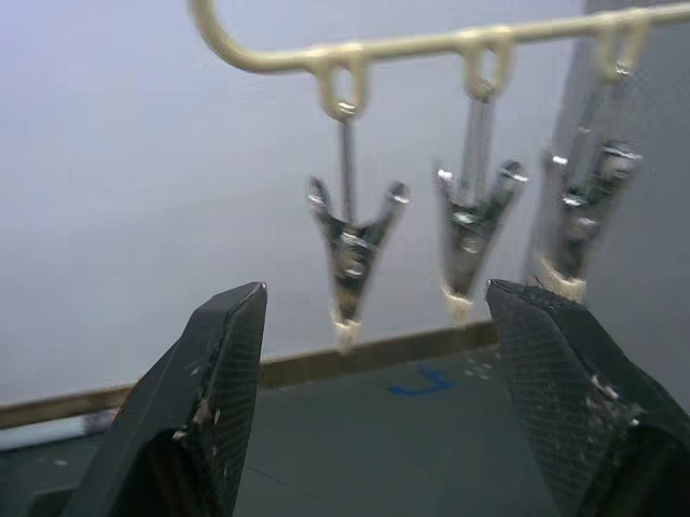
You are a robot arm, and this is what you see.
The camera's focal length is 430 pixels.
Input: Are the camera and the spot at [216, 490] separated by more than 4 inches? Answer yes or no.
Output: No
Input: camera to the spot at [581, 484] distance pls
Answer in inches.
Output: Around 2.5 inches
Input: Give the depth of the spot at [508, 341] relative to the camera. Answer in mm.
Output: Around 94 millimetres
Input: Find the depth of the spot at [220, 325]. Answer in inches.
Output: Around 2.9 inches
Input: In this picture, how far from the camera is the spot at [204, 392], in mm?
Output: Around 62 millimetres
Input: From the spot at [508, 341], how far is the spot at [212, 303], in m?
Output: Around 0.065 metres
